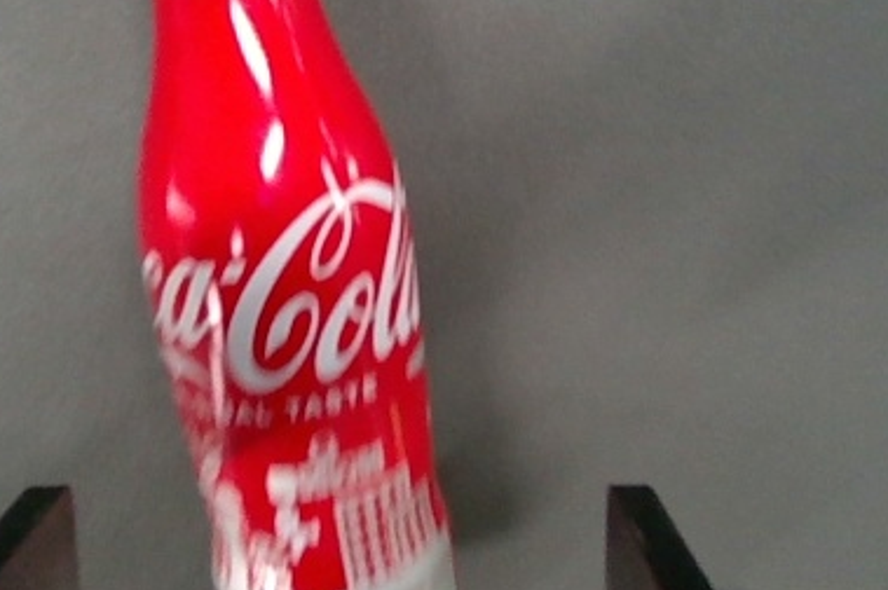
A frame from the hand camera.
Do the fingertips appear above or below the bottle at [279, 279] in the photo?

below

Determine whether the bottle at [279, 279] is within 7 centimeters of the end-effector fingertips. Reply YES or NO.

YES

